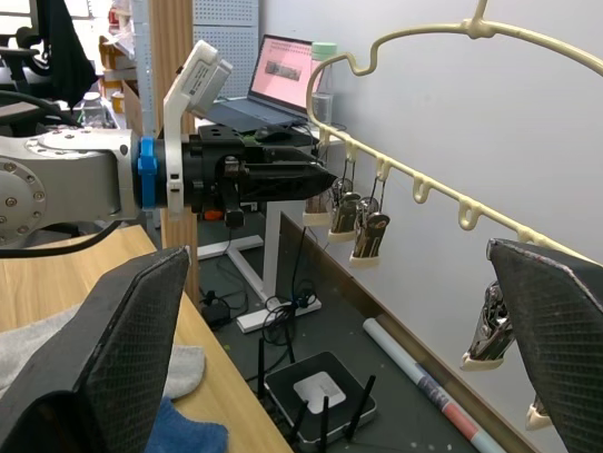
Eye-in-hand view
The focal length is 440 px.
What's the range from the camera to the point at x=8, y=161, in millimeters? 237
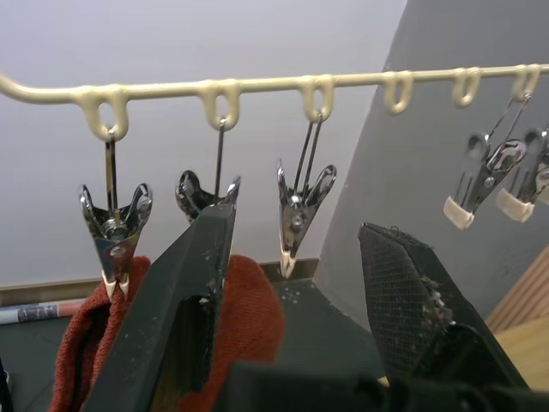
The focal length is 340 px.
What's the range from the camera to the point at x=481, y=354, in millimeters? 61
